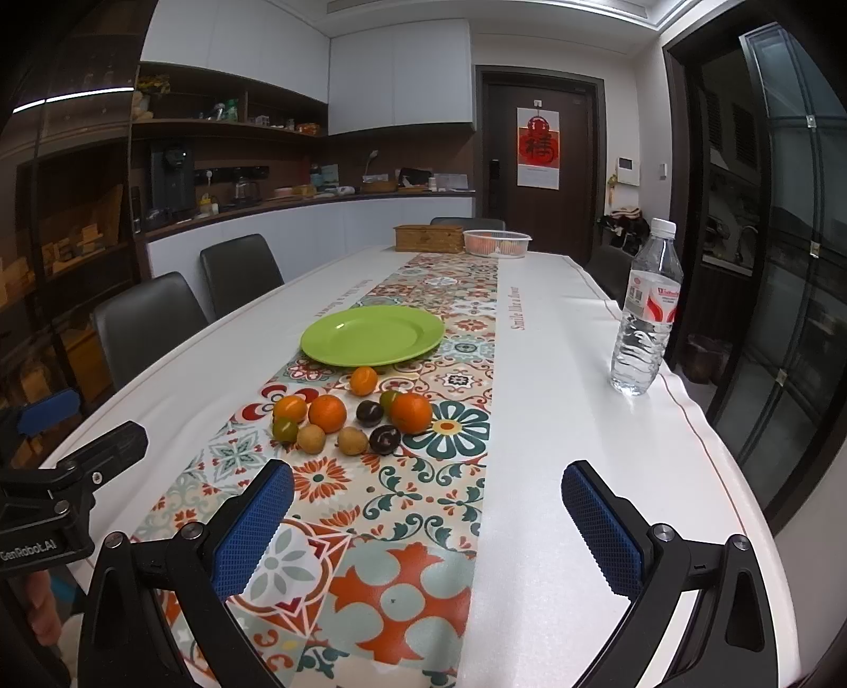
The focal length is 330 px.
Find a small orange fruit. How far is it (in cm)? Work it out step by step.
Pixel: (410, 409)
Endpoints: (407, 392), (414, 433)
Span in pixels = sqrt((414 - 407)^2 + (433 - 392)^2) = 42 px
Real span ≈ 3.9 cm
Distance from the camera = focal length * real span / span in pixels = 330 * 3.9 / 42 = 30.6 cm
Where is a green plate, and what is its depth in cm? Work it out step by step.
Pixel: (369, 335)
Endpoints: (301, 341), (444, 330)
Span in pixels = sqrt((444 - 301)^2 + (341 - 330)^2) = 143 px
Real span ≈ 21.8 cm
Distance from the camera = focal length * real span / span in pixels = 330 * 21.8 / 143 = 50.3 cm
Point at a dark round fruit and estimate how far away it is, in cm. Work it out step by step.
Pixel: (386, 435)
Endpoints: (373, 450), (396, 427)
Span in pixels = sqrt((396 - 373)^2 + (450 - 427)^2) = 33 px
Real span ≈ 3.0 cm
Distance from the camera = focal length * real span / span in pixels = 330 * 3.0 / 33 = 30.0 cm
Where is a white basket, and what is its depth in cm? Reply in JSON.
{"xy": [480, 242], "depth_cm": 111.2}
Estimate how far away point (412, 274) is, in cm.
88.8
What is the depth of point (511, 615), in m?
0.158
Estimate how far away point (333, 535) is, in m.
0.214
